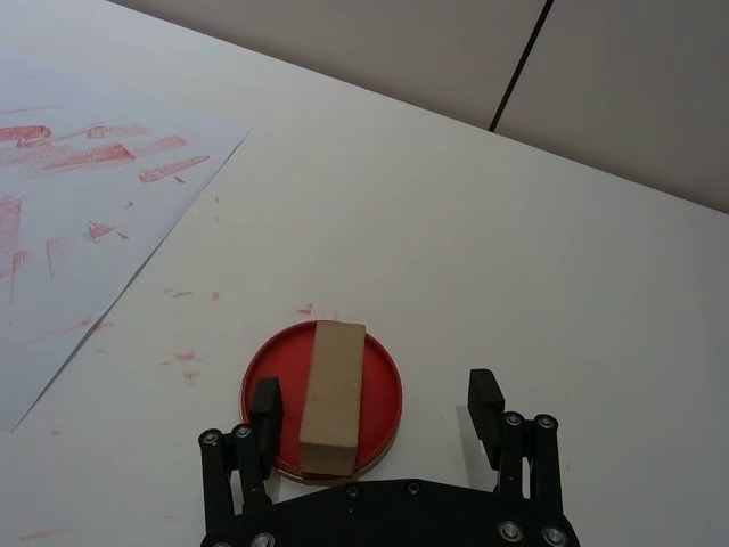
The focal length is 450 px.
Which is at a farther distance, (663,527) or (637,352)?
(637,352)

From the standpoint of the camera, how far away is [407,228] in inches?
10.85

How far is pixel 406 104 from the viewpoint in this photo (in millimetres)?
354

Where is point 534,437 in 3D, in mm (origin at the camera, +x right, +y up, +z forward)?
(57, -54, 147)

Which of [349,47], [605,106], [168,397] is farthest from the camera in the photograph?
[349,47]

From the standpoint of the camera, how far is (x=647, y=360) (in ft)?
0.805

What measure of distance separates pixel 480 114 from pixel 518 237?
4.92 inches

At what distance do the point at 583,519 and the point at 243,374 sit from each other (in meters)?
0.155

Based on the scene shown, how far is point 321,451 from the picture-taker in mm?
156

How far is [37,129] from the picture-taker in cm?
26.3

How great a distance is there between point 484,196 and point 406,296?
0.110m

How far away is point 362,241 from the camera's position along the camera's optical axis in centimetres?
26.2

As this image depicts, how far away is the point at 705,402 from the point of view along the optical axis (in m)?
0.234

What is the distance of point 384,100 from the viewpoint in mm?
352

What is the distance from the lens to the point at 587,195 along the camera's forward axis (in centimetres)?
32.8

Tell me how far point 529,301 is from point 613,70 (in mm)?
178

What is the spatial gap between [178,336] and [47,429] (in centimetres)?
5.8

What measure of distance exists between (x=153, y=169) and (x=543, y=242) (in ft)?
0.808

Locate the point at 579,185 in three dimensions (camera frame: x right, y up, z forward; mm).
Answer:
(162, 66, 334)

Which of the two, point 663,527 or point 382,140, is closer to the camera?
point 663,527

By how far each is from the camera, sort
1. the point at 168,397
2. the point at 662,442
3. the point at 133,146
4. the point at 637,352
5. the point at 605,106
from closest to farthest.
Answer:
the point at 168,397, the point at 662,442, the point at 637,352, the point at 133,146, the point at 605,106

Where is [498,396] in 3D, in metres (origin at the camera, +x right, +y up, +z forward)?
(0.049, -0.044, 0.162)

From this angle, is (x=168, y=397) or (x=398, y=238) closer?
(x=168, y=397)
